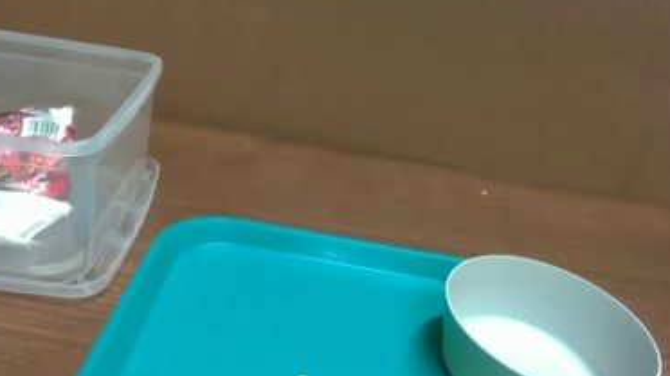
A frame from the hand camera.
How much farther from the viewer is pixel (x=669, y=89) than pixel (x=353, y=322)? Roughly is fine. Tell me briefly. Answer: Around 213 millimetres deeper.
From the camera's point of view, which is nearer: pixel (x=101, y=170) or pixel (x=476, y=141)? Tell me briefly. Answer: That would be pixel (x=101, y=170).
What's the distance to pixel (x=285, y=358) from the camera position? Roughly is fine. Tell me briefly. Answer: 333 millimetres, roughly.
Of pixel (x=422, y=267) and pixel (x=492, y=51), which sits deeper in the scene? Tell me briefly. Answer: Pixel (x=492, y=51) is the farther one.
How far are pixel (x=422, y=267) and pixel (x=101, y=170) from each other? Roughly is fine. Tell me briefly. Answer: Estimated: 232 millimetres.
